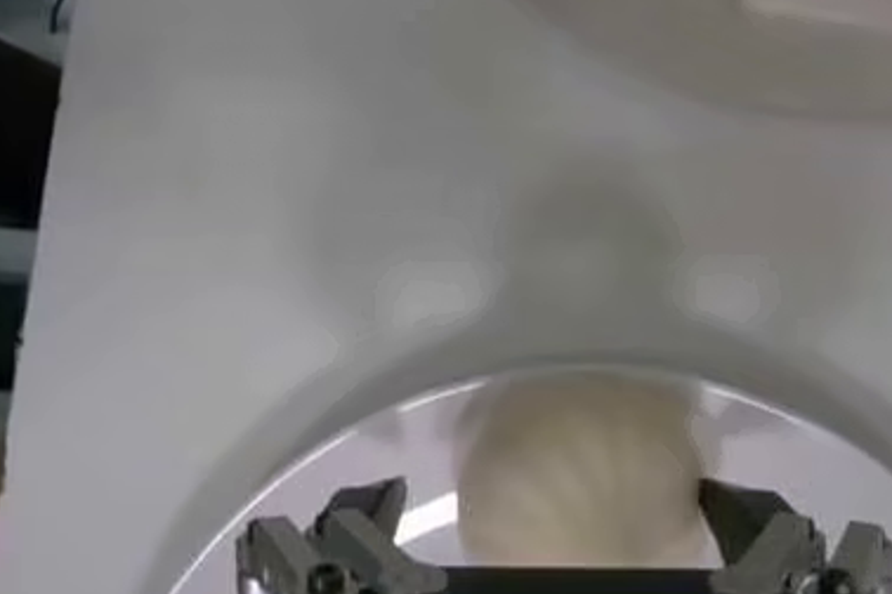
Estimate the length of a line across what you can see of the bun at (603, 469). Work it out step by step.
Physical size: about 7.9 cm
Endpoints: (456, 469), (704, 469)
Apparent size = 704 - 456 = 248 px
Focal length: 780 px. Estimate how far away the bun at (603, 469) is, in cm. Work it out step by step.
Depth = focal length * physical size / apparent size = 780 * 7.9 / 248 = 24.8 cm
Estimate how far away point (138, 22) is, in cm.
29.2
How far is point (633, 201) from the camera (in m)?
0.28
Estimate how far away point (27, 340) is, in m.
0.27
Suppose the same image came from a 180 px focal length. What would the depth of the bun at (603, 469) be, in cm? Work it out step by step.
Depth = focal length * physical size / apparent size = 180 * 7.9 / 248 = 5.7 cm
